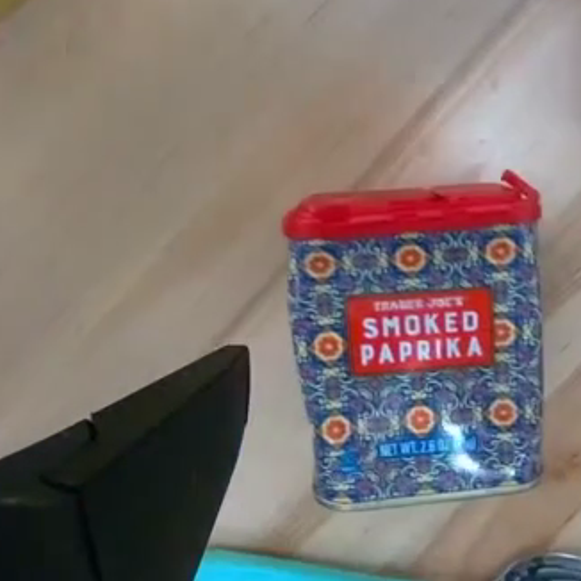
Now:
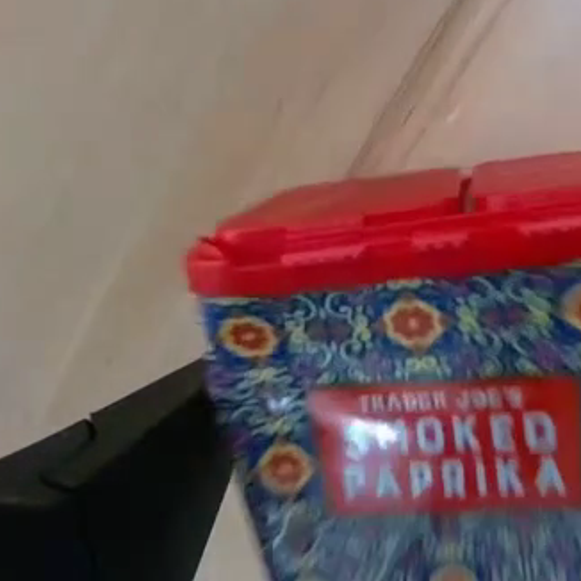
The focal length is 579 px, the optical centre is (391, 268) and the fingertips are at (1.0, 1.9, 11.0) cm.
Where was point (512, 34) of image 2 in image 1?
[455, 128]
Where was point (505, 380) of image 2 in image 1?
[453, 291]
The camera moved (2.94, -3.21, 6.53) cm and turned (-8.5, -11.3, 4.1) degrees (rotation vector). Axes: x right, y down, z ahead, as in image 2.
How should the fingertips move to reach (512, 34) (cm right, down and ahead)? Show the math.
Match in image 1: (455, 128)
Lens distortion: small
With the camera's turn undone = (455, 128) rotated by (8.5, 11.3, -4.1) degrees = (567, 16)
Disparity in x = 567 - 512 = 55 px
Pixels from centre = 567 - 391 = 176 px
Depth = (focal length × move right - pixels from centre × move ahead) / disparity = (579 × 2.94 - 176 × 6.53) / 55 = (1702.26 - 1149.28) / 55 = 552.98 / 55 = 10.1 cm
Right of the camera = (x - centre x) × depth / focal length = (512 - 391) × 10.1 / 579 = 2.1 cm
Down from the camera = (y - centre y) × depth / focal length = (34 - 268) × 10.1 / 579 = -4.1 cm
From the fingertips = (right, down, depth) - fingertips = (2.1, -4.1, 10.1) - (1.0, 1.9, 11.0) = (1.1, -6.0, -0.9) cm
Between the fingers? no
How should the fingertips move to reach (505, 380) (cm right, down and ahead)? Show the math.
Match in image 1: (453, 291)
Lens distortion: small
With the camera's turn undone = (453, 291) rotated by (8.5, 11.3, -4.1) degrees = (572, 195)
Disparity in y = 195 - 380 = -185 px
Pixels from centre = 195 - 268 = -73 px
Depth = (focal length × move down - pixels from centre × move ahead) / disparity = (579 × (-3.21) - (-73) × 6.53) / (-185) = (-1858.59 - (-476.69)) / (-185) = -1381.9 / (-185) = 7.5 cm
Right of the camera = (x - centre x) × depth / focal length = (505 - 391) × 7.5 / 579 = 1.5 cm
Down from the camera = (y - centre y) × depth / focal length = (380 - 268) × 7.5 / 579 = 1.5 cm
From the fingertips = (right, down, depth) - fingertips = (1.5, 1.5, 7.5) - (1.0, 1.9, 11.0) = (0.5, -0.4, -3.5) cm
Between the fingers? maybe
